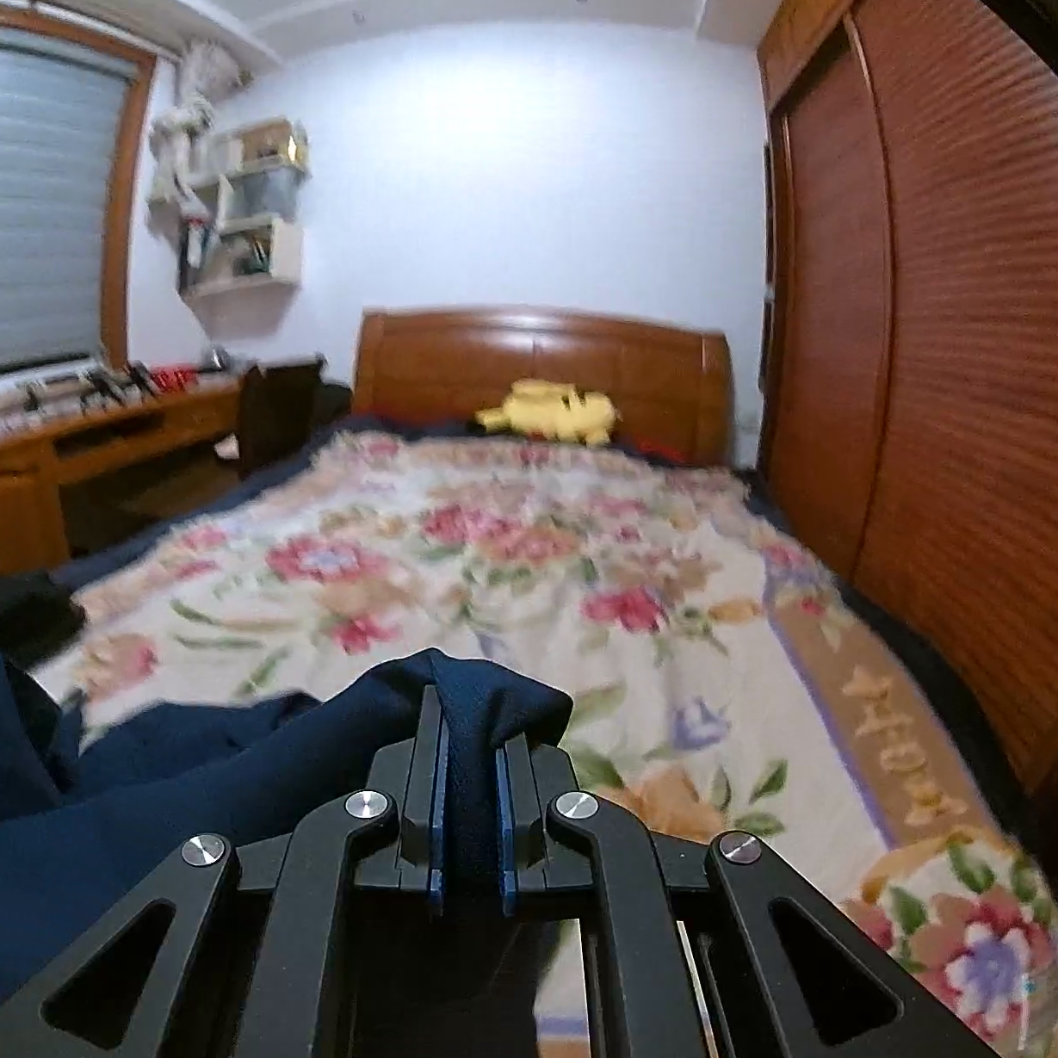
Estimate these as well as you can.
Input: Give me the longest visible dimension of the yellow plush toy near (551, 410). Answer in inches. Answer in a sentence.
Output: Lengthwise, the yellow plush toy near (551, 410) comes in at around 14.6 in.
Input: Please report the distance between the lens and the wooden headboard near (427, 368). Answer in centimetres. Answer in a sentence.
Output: The wooden headboard near (427, 368) has a depth from the camera of 186.3 cm.
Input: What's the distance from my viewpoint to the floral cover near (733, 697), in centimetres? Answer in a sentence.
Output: The distance between the lens and the floral cover near (733, 697) is 53.2 cm.
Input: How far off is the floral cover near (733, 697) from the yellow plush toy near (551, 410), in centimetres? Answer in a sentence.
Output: The yellow plush toy near (551, 410) and the floral cover near (733, 697) sit about 130.3 cm from each other.
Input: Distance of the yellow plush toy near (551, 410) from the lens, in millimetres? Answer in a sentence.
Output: The distance from the camera to the yellow plush toy near (551, 410) is 1664 mm.
